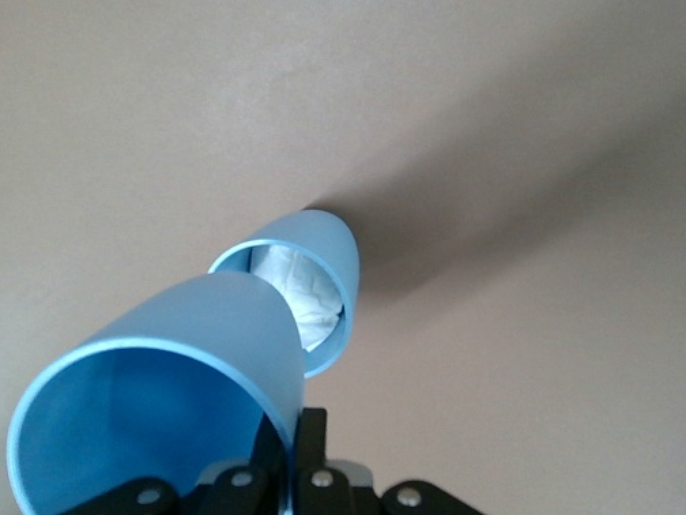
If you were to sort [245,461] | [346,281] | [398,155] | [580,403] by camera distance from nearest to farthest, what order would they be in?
[245,461] → [346,281] → [398,155] → [580,403]

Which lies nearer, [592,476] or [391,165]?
[391,165]

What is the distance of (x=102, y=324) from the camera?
1.370 ft

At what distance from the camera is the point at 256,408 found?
0.734 ft

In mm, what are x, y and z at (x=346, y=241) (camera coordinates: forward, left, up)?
(326, -2, 10)

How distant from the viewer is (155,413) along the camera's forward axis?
20.1 centimetres

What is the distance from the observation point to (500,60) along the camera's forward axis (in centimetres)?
30.6

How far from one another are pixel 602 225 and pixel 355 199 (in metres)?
0.155

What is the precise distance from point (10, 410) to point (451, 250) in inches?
16.39

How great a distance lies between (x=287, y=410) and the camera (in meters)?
0.142

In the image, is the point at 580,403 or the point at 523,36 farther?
the point at 580,403

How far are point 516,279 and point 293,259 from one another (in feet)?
0.494

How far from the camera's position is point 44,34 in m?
0.345

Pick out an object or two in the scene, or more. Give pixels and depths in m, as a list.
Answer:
- grey-blue cup (331, 244): 0.292 m
- held sky-blue cup (168, 397): 0.210 m

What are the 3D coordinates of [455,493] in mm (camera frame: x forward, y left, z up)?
(416, -88, -185)

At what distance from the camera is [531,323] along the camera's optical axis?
358 mm

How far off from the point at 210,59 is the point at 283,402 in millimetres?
262

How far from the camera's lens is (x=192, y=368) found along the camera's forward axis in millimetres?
230
